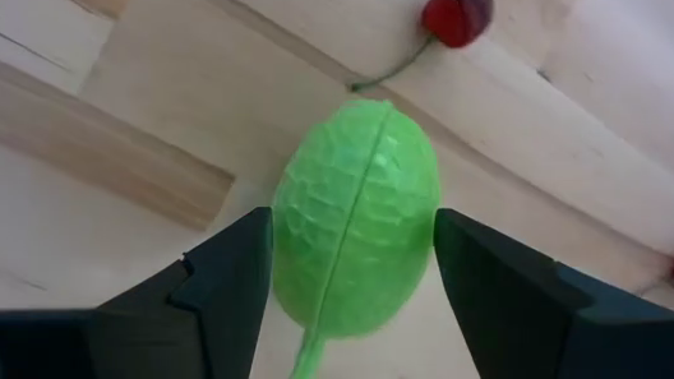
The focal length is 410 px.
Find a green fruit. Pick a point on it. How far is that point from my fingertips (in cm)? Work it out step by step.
Where the fingertips would meet: pixel (355, 225), depth ≈ 11.0 cm
Green fruit: pixel (355, 236), depth ≈ 10.4 cm
Forward = object depth - fingertip depth = 10.4 - 11.0 = -0.6 cm
Right of the fingertips ≈ -0.1 cm
Down from the fingertips ≈ 0.2 cm
Total distance = √(forward² + right² + down²) = √((-0.6)² + (-0.1)² + 0.2²) = 0.6 cm
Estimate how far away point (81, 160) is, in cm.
12.2
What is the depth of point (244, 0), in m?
0.129
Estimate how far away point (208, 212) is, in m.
0.135
